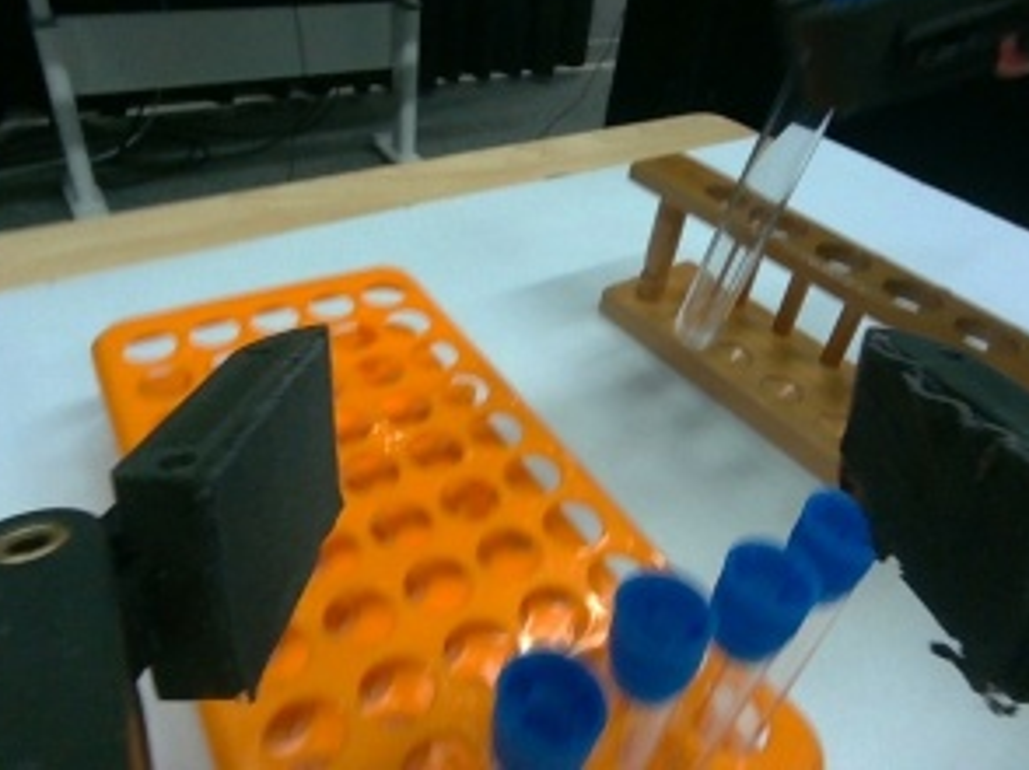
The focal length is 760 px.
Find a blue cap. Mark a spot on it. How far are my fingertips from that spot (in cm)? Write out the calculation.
Where the fingertips would meet: pixel (586, 401), depth ~ 11.4 cm
Blue cap: pixel (663, 617), depth ~ 12.1 cm
Ahead = object depth - fingertip depth = 12.1 - 11.4 = 0.7 cm
Right of the fingertips ~ 1.3 cm
Down from the fingertips ~ 3.5 cm
Distance = sqrt(ahead**2 + right**2 + down**2) = sqrt(0.7**2 + 1.3**2 + 3.5**2) = 3.8 cm
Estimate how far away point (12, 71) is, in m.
1.829
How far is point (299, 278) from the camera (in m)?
0.400
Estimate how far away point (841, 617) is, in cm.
26.9
